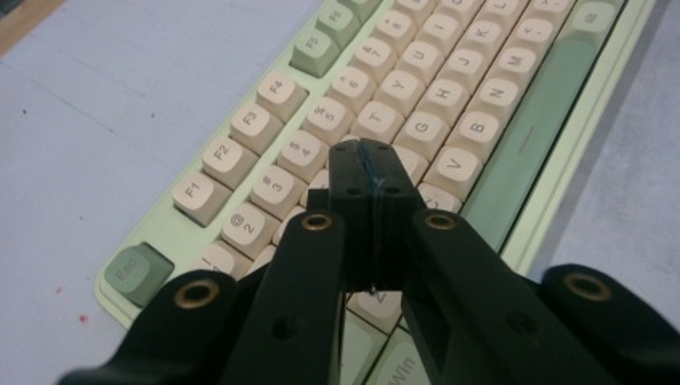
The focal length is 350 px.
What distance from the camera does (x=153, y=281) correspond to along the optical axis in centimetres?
13.2

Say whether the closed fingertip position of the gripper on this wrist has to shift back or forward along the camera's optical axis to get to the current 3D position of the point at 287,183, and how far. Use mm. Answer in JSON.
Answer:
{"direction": "forward", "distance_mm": 29}

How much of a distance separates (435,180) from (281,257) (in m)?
0.082

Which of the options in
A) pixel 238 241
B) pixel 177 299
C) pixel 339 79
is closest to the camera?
pixel 177 299

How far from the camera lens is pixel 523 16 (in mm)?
158

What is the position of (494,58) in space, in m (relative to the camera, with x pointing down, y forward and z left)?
(-0.061, 0.156, -0.069)

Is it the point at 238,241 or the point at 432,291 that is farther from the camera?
the point at 238,241

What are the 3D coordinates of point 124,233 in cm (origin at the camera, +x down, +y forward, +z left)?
(2.1, 18.3, 11.4)

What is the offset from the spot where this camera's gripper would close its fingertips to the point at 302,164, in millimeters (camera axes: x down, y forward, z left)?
(-7, 32, 20)

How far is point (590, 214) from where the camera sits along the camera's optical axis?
0.471 feet

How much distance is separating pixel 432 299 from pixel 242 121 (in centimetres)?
10.9

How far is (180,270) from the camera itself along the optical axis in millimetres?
137

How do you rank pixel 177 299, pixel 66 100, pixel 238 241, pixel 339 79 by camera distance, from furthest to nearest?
pixel 66 100
pixel 339 79
pixel 238 241
pixel 177 299

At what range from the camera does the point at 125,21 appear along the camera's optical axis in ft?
0.864

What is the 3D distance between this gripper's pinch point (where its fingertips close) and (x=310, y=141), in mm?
42

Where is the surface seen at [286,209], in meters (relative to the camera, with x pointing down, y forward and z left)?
(0.006, 0.136, 0.021)

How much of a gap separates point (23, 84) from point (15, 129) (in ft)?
0.141

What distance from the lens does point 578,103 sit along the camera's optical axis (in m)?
0.142

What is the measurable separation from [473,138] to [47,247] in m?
0.224

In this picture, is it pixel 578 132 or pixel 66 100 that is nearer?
pixel 578 132

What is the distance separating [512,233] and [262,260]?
0.301 feet

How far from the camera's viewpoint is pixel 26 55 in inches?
10.55

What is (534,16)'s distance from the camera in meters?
0.155

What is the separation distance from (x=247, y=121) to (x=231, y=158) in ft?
0.059

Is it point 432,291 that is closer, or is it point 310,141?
point 432,291

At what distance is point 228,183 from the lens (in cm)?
14.5

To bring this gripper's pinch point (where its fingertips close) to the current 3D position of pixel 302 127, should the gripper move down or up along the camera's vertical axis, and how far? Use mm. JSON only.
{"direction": "up", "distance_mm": 24}
